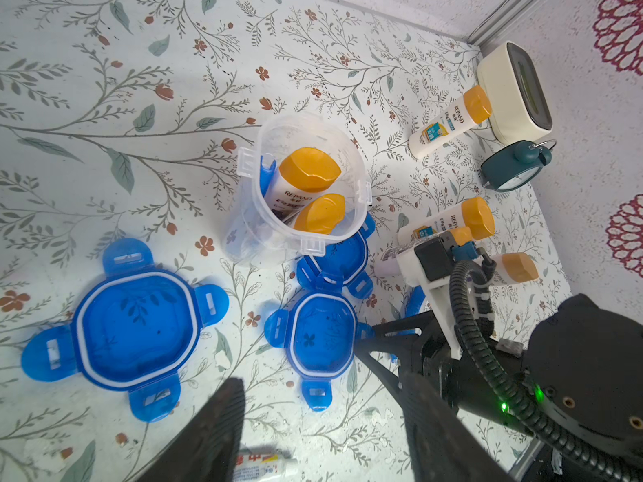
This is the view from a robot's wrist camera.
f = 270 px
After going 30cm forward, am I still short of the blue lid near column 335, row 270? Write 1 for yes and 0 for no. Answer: 0
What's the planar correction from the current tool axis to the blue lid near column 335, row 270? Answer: 0.4cm to the right, then 8.4cm down
